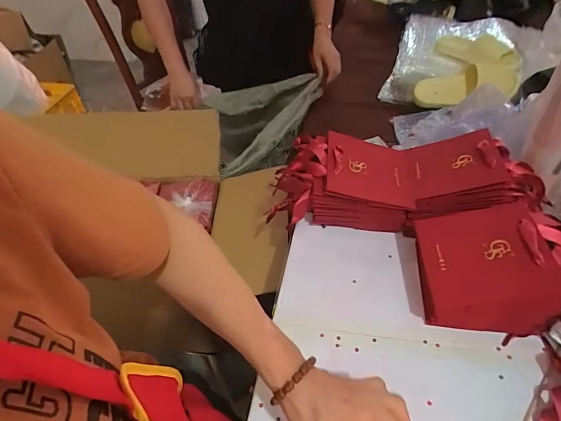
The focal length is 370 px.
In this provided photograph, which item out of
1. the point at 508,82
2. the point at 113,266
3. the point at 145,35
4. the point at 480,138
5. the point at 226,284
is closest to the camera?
the point at 113,266

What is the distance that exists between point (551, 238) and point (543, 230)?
0.054ft

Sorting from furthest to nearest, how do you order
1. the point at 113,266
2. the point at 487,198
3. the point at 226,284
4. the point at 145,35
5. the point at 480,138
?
the point at 145,35 > the point at 480,138 > the point at 487,198 > the point at 226,284 > the point at 113,266

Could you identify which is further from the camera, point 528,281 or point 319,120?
point 319,120

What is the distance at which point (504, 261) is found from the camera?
0.46 meters

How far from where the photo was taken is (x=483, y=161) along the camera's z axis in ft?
1.88

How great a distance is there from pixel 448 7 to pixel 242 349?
4.980 feet

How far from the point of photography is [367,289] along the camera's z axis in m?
0.54

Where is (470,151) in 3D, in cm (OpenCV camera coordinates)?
(30.6, -9.5, 59.6)

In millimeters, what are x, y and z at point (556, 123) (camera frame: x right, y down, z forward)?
(395, -124, 530)

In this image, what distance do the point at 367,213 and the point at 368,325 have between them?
17.5 centimetres

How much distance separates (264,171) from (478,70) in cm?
67.7

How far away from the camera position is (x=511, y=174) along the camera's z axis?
561 mm

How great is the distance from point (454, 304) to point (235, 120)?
104.5cm

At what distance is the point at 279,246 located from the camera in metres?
0.77

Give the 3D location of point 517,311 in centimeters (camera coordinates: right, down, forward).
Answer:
(28.1, 11.9, 43.8)

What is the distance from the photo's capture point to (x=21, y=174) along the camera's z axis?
18.8 cm

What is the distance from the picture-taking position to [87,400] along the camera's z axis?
6.36 inches

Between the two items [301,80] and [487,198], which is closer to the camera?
[487,198]

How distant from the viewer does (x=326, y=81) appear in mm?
1139

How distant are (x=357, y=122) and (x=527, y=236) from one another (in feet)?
2.39

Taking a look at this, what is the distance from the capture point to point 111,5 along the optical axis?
172.3 cm

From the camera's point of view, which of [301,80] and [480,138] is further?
[301,80]
